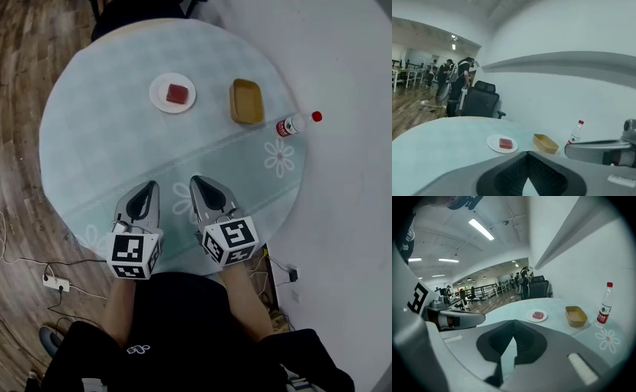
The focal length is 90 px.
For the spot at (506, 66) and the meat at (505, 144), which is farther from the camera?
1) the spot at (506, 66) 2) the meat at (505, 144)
1)
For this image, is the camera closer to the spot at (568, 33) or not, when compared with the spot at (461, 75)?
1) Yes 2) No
1)
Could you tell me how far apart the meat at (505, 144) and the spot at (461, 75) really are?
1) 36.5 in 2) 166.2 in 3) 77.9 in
3)
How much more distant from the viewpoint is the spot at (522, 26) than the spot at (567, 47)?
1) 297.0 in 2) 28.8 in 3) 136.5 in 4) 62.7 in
2)
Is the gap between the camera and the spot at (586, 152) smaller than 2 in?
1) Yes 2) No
2)
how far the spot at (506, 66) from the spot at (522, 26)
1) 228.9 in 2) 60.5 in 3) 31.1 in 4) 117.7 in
3)
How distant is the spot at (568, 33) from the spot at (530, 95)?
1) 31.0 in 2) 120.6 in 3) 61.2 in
1)
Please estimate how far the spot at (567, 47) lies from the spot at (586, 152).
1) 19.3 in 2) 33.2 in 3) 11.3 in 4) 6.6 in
2)
